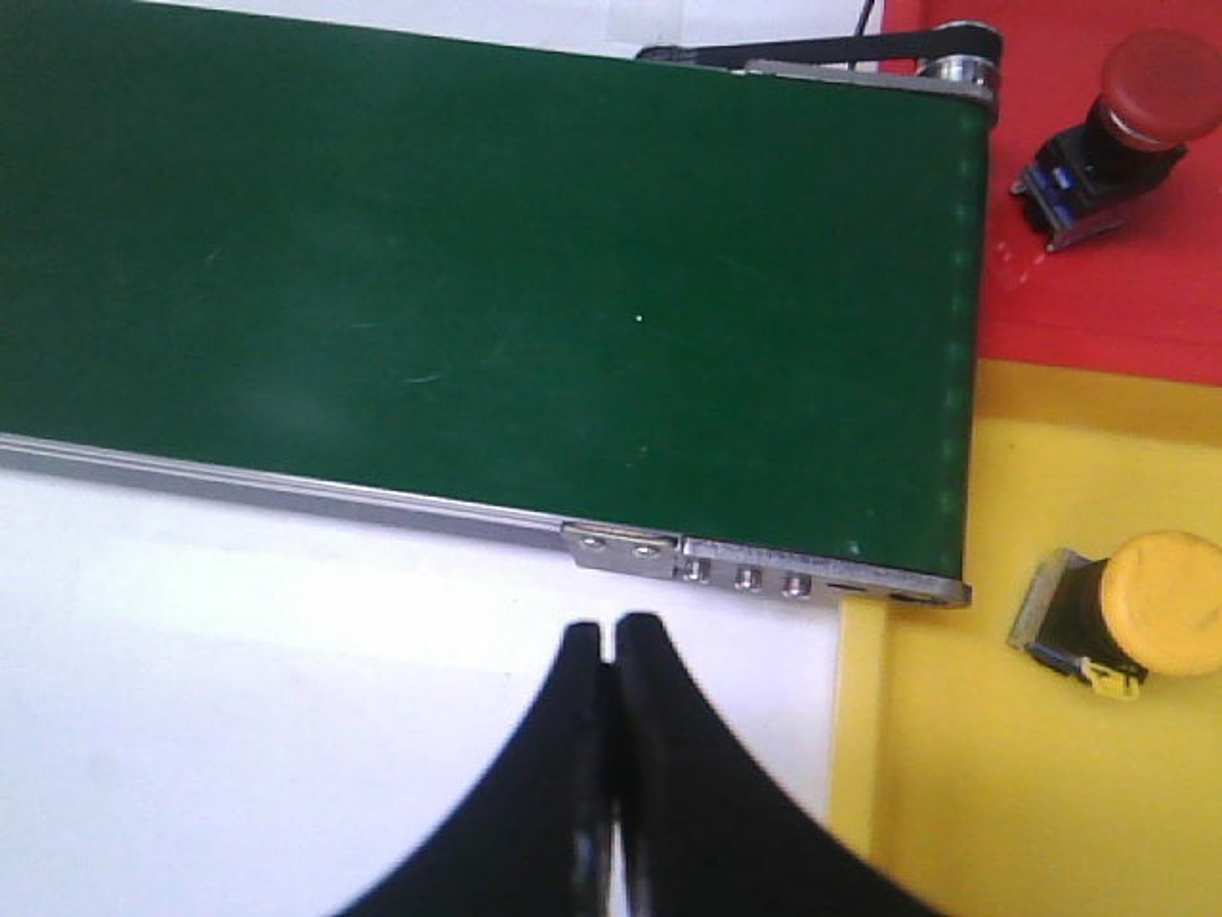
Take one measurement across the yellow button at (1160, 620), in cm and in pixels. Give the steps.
Physical span ≈ 3.7 cm
Endpoints: (1160, 532), (1160, 673)
Apparent span = 673 − 532 = 141 px
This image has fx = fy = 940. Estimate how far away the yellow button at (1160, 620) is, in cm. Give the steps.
Distance from the camera = focal length × physical span / apparent span = 940 × 3.7 / 141 = 24.7 cm
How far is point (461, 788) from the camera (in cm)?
31.1
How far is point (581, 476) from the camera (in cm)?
26.6
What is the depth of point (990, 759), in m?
0.306
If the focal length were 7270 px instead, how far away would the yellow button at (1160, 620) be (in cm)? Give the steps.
Distance from the camera = focal length × physical span / apparent span = 7270 × 3.7 / 141 = 190.8 cm
